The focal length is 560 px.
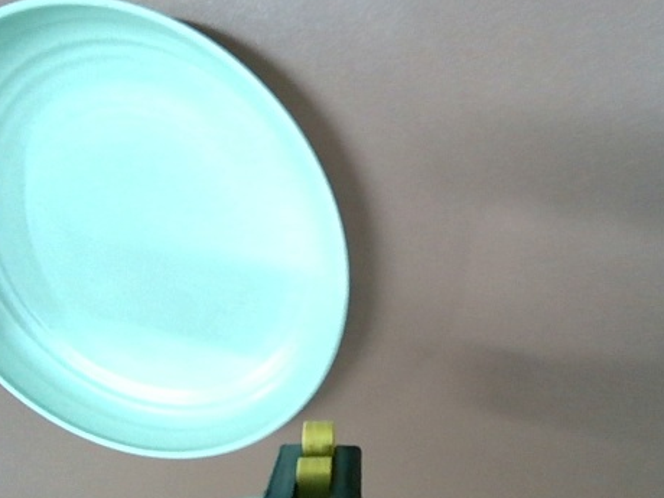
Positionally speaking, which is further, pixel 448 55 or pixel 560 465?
pixel 560 465

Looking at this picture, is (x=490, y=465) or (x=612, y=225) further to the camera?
(x=490, y=465)

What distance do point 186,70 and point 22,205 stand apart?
10.9 centimetres

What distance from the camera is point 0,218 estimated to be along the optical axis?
0.267 metres

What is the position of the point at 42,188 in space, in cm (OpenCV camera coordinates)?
(-13.0, -2.7, 25.9)

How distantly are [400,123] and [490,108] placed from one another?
0.110 feet

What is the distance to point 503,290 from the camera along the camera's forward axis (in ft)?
0.749

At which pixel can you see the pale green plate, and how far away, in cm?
[120,220], 25.4 cm

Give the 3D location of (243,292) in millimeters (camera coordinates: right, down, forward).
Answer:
(-39, 20, 251)

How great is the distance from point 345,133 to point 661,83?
0.373ft

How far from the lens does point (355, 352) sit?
253mm

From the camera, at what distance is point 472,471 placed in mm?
261

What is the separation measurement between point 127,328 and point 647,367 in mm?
236

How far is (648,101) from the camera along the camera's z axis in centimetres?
19.4

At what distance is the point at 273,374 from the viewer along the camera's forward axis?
252mm

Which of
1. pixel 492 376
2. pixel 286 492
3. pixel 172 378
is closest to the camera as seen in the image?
pixel 286 492

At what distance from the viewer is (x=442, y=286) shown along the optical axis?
233mm

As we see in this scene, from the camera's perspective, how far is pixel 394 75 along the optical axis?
21.1 cm
